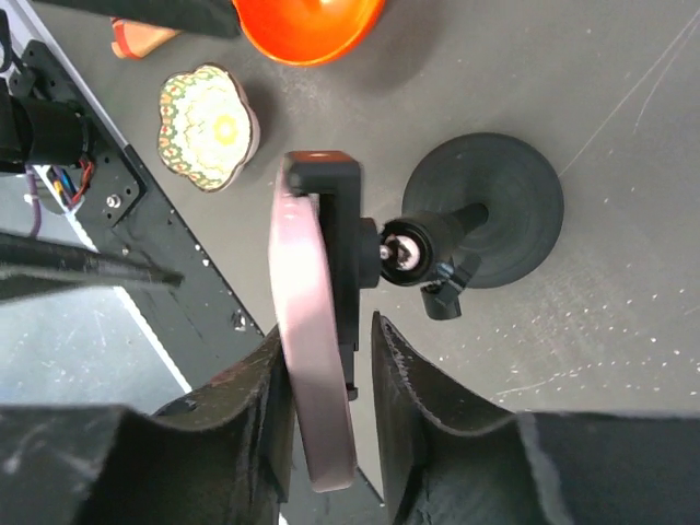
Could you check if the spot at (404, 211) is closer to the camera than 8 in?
no
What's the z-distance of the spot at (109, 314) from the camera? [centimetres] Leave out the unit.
48.0
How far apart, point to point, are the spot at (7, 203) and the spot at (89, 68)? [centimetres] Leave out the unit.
21.3
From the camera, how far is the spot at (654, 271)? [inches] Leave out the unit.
11.1
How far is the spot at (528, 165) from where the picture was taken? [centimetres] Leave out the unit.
28.8
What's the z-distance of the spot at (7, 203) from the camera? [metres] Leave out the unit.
0.510
